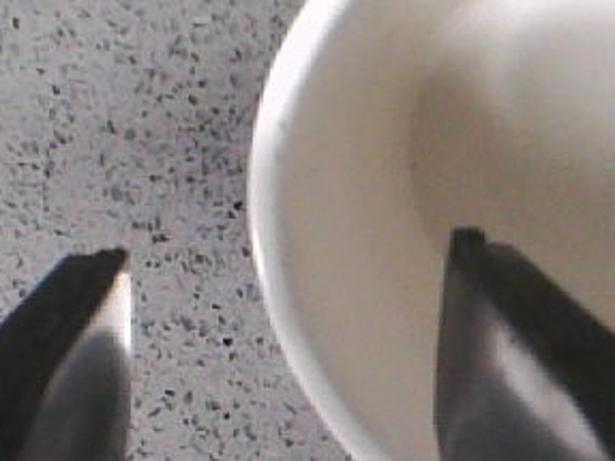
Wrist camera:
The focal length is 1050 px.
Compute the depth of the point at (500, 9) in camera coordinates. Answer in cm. Approximately 21.4 cm.
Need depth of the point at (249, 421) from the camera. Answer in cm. Approximately 24.1 cm.
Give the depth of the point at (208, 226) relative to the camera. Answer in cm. Approximately 23.8 cm.
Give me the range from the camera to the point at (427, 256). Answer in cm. Approximately 21.6 cm.
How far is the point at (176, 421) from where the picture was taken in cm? Approximately 24.5 cm.
